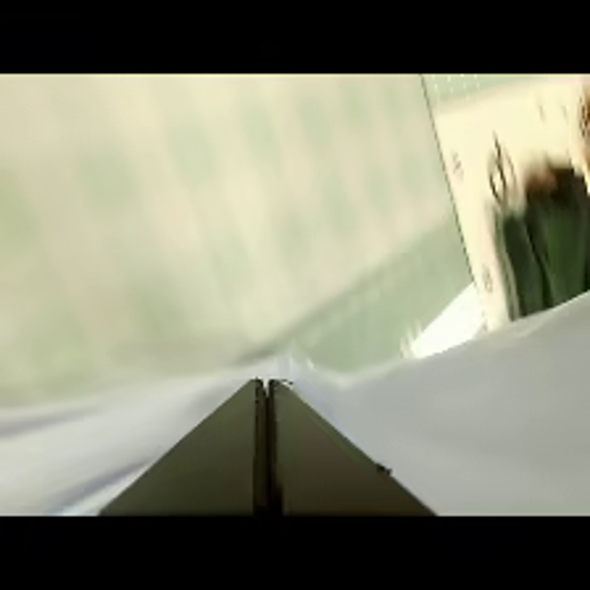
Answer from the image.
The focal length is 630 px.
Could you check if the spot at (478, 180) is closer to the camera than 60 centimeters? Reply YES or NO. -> NO
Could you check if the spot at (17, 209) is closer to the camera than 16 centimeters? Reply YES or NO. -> NO
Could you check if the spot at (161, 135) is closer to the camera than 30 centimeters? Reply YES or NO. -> NO
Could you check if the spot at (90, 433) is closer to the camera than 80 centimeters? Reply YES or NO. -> YES
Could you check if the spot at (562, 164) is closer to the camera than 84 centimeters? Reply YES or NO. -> NO
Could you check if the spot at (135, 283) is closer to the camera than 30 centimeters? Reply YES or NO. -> NO
